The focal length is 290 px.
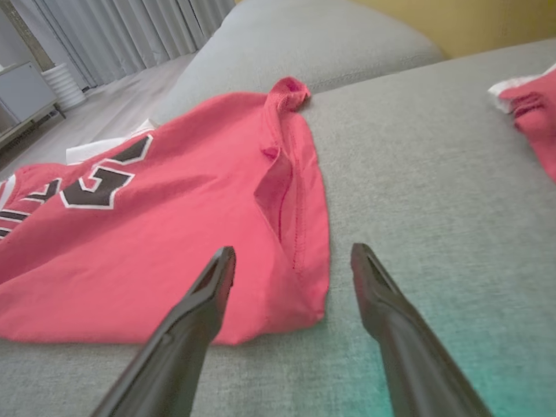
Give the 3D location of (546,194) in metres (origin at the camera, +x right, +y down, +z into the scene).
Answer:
(0.126, -0.007, 0.126)

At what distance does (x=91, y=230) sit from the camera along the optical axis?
0.665ft

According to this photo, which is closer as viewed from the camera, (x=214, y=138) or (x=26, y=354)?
(x=26, y=354)

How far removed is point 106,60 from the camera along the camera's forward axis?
3.319m

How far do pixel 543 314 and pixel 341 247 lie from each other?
0.078m

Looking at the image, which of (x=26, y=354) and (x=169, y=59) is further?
(x=169, y=59)

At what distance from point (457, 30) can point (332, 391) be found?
0.573 m

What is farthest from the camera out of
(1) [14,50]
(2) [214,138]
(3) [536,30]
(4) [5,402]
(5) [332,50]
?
(1) [14,50]

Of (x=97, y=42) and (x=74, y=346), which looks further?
(x=97, y=42)

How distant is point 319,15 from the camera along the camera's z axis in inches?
28.68

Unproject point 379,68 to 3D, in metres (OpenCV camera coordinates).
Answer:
(0.159, -0.220, 0.458)

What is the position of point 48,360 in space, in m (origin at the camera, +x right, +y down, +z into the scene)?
(-0.115, 0.076, 0.137)

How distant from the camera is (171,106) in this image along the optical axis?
1.807 ft

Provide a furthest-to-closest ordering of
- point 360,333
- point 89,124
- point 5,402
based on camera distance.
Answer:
1. point 89,124
2. point 5,402
3. point 360,333

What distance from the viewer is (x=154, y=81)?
8.752 feet

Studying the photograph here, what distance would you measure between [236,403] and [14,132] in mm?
2848

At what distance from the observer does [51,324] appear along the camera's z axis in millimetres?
150

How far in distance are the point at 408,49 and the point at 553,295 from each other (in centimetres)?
48.3

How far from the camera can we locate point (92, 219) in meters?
0.204

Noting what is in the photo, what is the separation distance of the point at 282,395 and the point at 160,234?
0.412 ft

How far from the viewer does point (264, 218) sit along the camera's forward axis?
0.499ft

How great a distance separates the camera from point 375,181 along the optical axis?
164 mm

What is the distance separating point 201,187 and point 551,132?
0.676 feet
